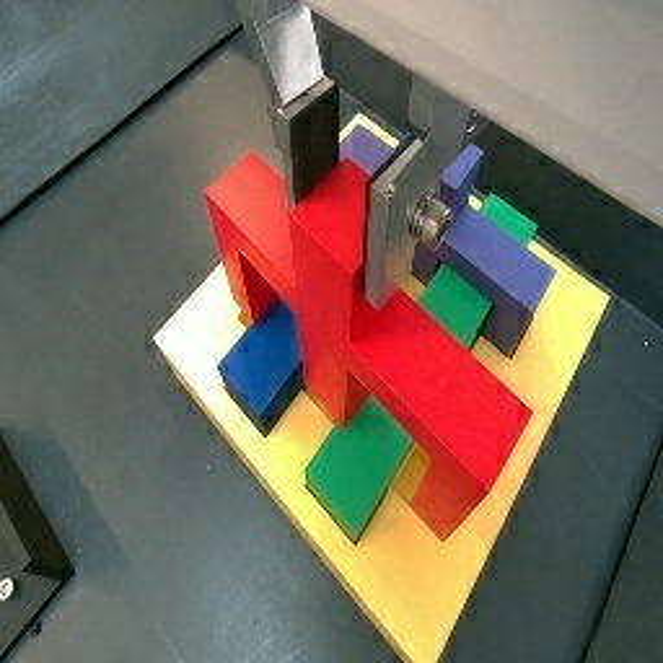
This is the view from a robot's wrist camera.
[request] Say the depth of the spot at pixel <66, 58>.
[A] 19.5 cm [B] 84.9 cm [C] 40.7 cm
[reply] [C]
[request] Looking at this photo, what's the depth of the spot at pixel <415, 319>?
[A] 28.6 cm [B] 16.6 cm [C] 85.0 cm [D] 49.3 cm
[reply] [B]
[request] depth from camera for the spot at pixel <291, 317>
[A] 25.3 cm [B] 52.4 cm
[reply] [A]
[request] How far is it from the spot at pixel <436, 293> over to the spot at pixel <415, 319>?
[A] 14.2 cm [B] 9.9 cm
[reply] [B]
